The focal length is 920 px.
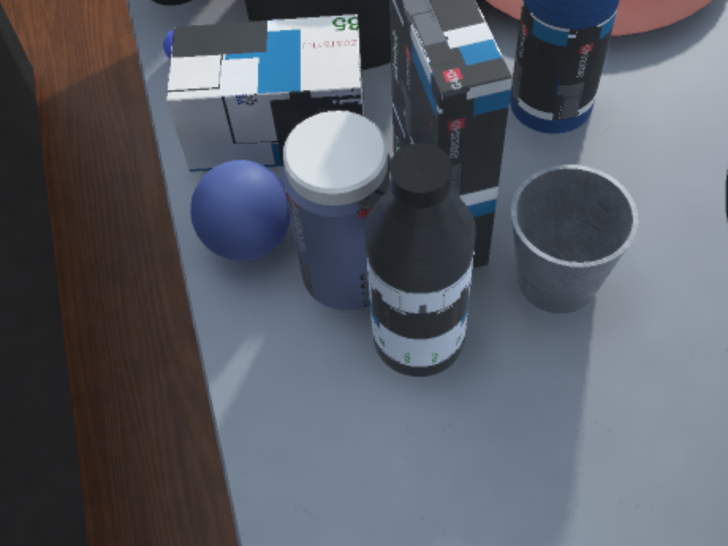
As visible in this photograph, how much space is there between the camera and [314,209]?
506mm

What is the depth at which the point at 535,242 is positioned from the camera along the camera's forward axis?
1.991 feet

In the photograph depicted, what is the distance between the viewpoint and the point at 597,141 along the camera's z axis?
66.5cm

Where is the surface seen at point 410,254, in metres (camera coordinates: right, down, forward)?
(0.023, -0.010, 0.465)

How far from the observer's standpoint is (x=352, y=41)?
2.032 ft

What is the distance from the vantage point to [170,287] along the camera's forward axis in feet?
4.77

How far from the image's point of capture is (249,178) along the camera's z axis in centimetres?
58.1

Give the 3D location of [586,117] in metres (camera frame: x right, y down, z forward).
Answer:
(0.161, -0.112, 0.670)

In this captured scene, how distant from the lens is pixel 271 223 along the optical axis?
23.01 inches

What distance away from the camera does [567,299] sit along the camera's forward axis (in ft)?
1.88

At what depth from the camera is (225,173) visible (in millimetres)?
583
